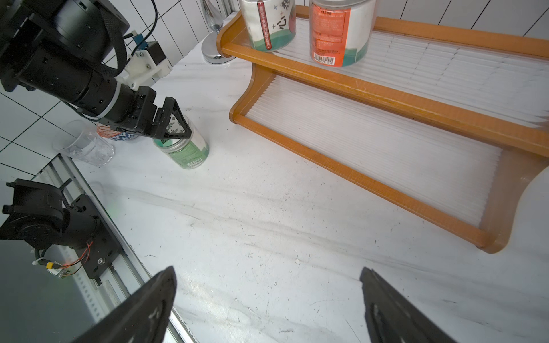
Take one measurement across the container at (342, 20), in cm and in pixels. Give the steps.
Actual span ≈ 7.5 cm
Edges: (310, 33), (370, 33)
Span in the image = 370 - 310 = 60 px
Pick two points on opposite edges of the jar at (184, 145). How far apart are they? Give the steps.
Actual span ≈ 7.5 cm
Edges: (170, 157), (200, 134)
Span in the image = sqrt((200 - 170)^2 + (157 - 134)^2) = 38 px
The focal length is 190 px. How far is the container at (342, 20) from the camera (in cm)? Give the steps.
Depth = focal length * actual span / span in the image = 190 * 7.5 / 60 = 23.8 cm
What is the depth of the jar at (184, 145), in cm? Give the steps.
Depth = focal length * actual span / span in the image = 190 * 7.5 / 38 = 37.5 cm
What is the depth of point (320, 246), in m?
0.320
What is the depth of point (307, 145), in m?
0.406
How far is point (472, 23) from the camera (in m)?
0.384
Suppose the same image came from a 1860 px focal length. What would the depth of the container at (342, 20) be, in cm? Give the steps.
Depth = focal length * actual span / span in the image = 1860 * 7.5 / 60 = 232.5 cm
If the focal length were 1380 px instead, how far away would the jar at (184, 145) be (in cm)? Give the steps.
Depth = focal length * actual span / span in the image = 1380 * 7.5 / 38 = 272.4 cm
